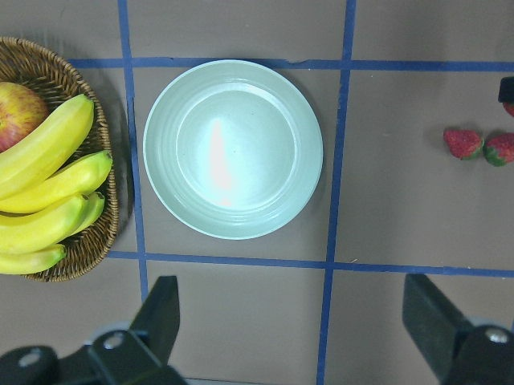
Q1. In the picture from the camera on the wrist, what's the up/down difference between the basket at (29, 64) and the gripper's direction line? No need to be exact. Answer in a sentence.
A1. Offset is 5in up.

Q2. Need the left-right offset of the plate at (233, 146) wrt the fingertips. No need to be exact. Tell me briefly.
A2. Estimate: 2in left.

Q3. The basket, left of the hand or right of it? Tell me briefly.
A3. Hmm, left.

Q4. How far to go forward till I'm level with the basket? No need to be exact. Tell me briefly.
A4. 11in along the approach axis.

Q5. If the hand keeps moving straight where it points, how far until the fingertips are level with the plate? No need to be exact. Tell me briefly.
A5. About 11in, forward only.

